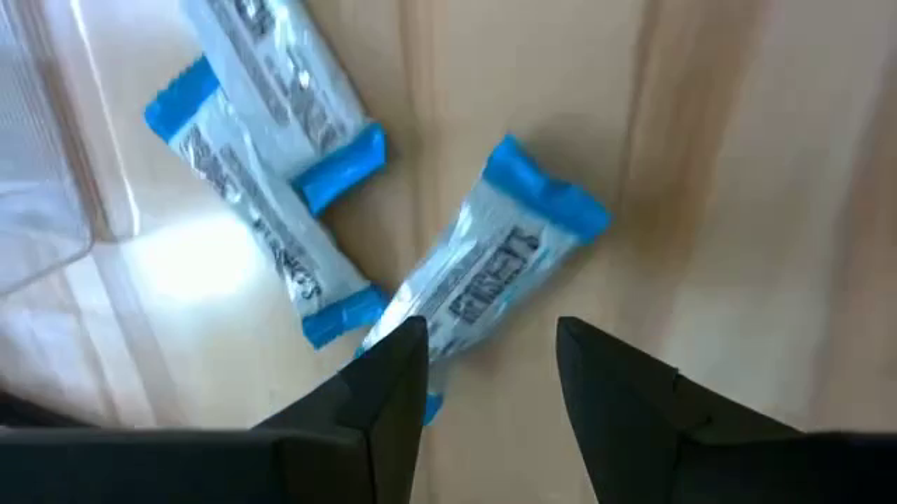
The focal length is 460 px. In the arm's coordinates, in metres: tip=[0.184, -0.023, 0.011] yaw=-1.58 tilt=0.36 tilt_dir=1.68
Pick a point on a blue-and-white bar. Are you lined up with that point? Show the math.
Blue-and-white bar: at (499, 273)
Where the gripper would land: (508, 310)
Offset right in the picture ≈ -0.003 m
Offset up in the picture ≈ 0.011 m
Picture right, in the arm's axes = (cos(yaw), sin(yaw)) = (cos(-1.58), sin(-1.58)) = (-0.009, -1.000)
Picture up, in the arm's axes = (-sin(yaw), cos(yaw)) = (1.000, -0.009)
Move = offset right × picture right + offset up × picture up = -0.003 × (-0.009, -1.000) + 0.011 × (1.000, -0.009) = (0.011, 0.003) m
New position = tip + move = (0.184, -0.023) + (0.011, 0.003) = (0.195, -0.020) m
Length of the move = √(0.011² + 0.003²) = 0.011 m
Lined up (within 0.02 m)? 0.011 < 0.02, so yes
